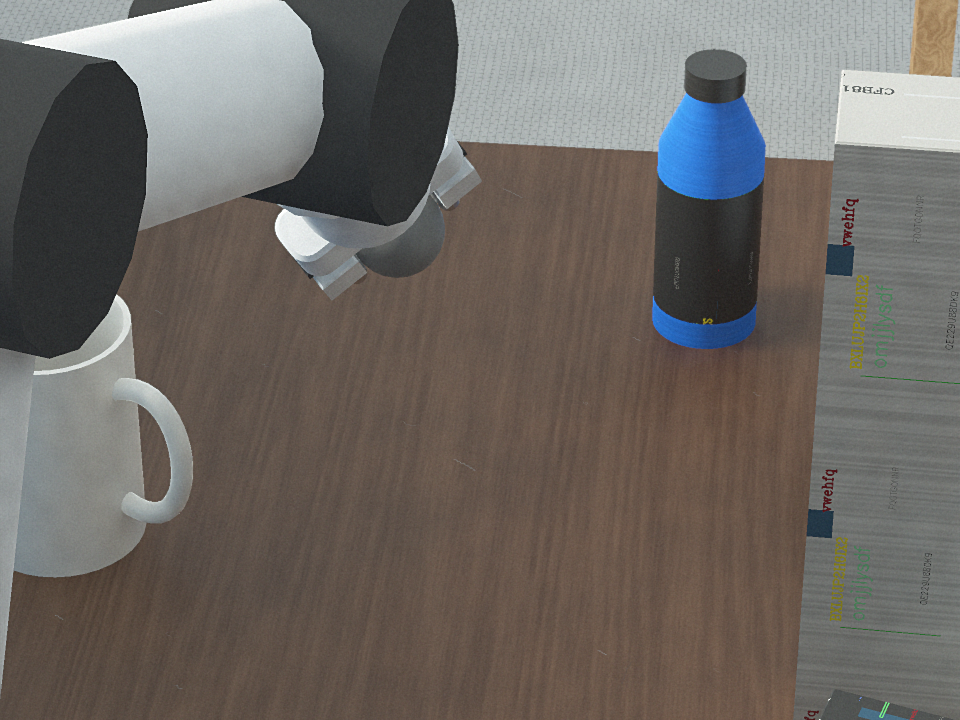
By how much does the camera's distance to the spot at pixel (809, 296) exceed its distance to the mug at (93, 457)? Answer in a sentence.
The spot at pixel (809, 296) is farther by 0.22m.

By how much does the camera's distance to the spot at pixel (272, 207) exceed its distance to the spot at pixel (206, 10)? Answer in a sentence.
The spot at pixel (272, 207) is farther by 0.59m.

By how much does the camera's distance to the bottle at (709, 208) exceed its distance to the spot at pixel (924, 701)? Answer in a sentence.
The bottle at (709, 208) is farther by 0.23m.

